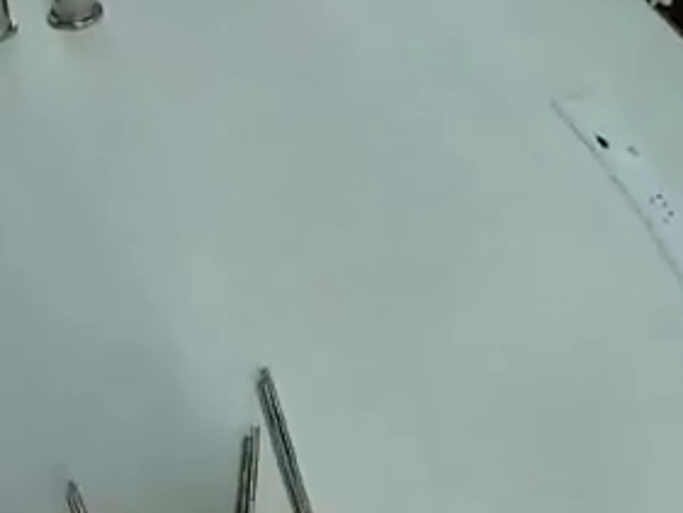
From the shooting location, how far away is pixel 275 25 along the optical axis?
0.237 m

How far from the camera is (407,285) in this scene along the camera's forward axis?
176mm

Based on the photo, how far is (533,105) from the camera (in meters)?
0.278

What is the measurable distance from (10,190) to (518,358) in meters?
0.186

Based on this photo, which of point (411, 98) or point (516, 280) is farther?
point (411, 98)

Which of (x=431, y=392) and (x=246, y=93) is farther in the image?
(x=246, y=93)

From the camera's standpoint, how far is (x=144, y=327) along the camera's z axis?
0.451 ft

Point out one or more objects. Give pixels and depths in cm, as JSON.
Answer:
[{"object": "cotter pin", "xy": [246, 485], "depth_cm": 12.4}]

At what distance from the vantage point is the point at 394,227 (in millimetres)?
188

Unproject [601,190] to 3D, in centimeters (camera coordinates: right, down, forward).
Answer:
(14.6, -3.9, 25.9)

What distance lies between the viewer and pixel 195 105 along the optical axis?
0.190 m

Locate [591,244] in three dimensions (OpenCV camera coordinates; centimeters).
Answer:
(12.3, -0.9, 23.0)

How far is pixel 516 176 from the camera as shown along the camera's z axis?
0.233 m

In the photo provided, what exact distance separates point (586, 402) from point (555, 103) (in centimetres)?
18.9

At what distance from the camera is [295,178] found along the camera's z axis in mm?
185

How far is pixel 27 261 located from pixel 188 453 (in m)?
0.076

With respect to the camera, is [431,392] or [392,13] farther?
[392,13]
